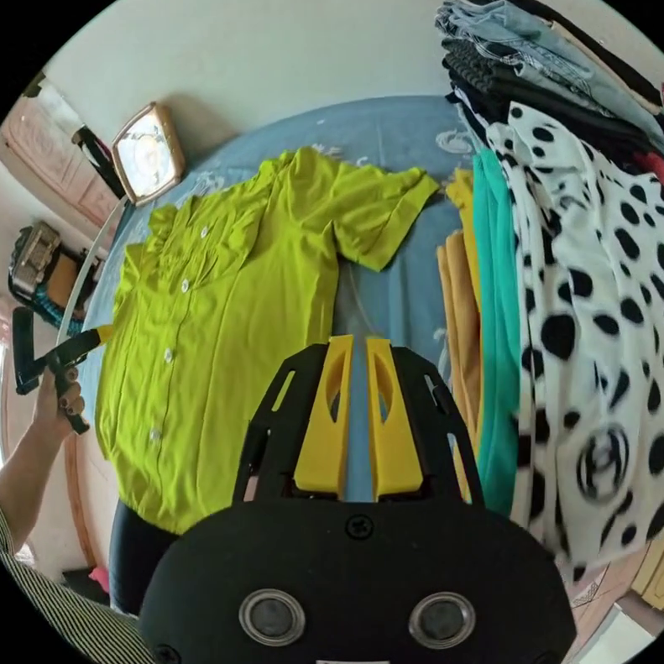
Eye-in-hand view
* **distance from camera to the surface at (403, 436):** 7 cm
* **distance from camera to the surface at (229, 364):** 31 cm
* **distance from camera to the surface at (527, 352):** 11 cm
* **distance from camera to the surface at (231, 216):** 45 cm
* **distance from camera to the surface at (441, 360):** 23 cm
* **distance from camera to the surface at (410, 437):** 7 cm
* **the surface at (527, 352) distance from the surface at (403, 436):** 11 cm
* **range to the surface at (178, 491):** 26 cm
